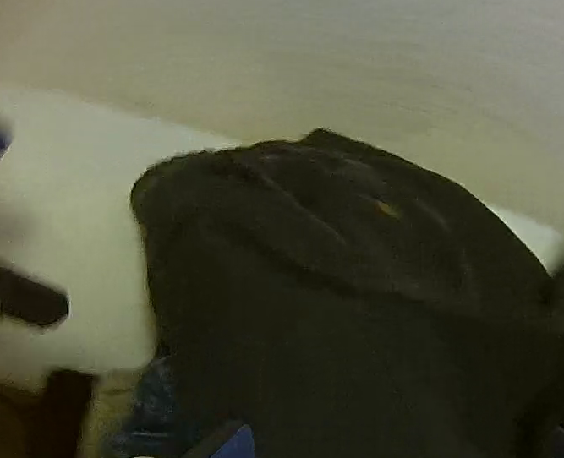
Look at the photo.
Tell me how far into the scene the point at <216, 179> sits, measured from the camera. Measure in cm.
35.3
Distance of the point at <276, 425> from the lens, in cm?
28.7
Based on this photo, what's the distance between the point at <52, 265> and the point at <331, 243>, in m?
0.217
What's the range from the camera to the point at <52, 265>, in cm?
42.7
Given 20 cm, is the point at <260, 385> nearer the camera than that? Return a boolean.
False
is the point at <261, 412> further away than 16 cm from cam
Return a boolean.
True
